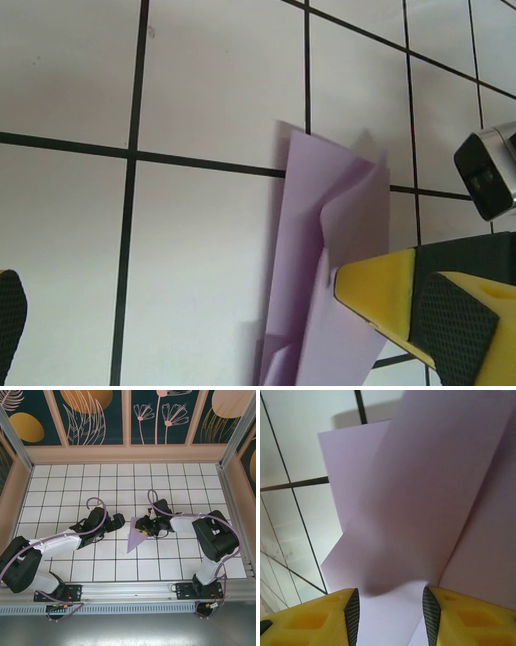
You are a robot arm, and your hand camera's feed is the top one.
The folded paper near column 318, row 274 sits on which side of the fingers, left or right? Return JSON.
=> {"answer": "right"}
